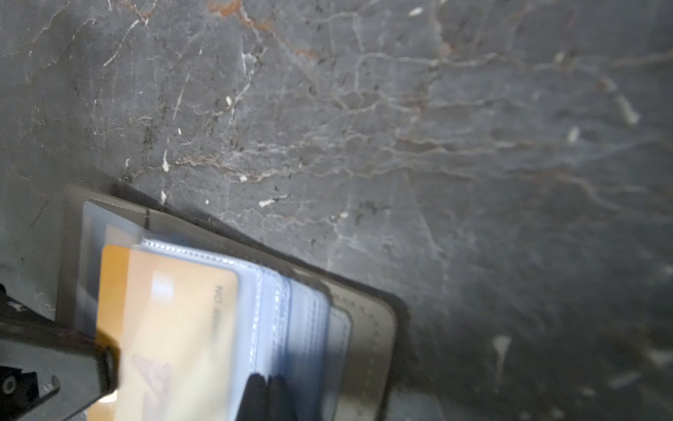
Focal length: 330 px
[request] the depth at the point at (210,60) (cm)? Number only.
[reply] 10.8
[request] Estimate the camera's range to the point at (335,93). In cm, please. Number only.
[reply] 9.0
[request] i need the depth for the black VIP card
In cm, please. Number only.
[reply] Black VIP card not visible
[request] Camera distance of the gold card (cm)? Number only.
[reply] 10.5
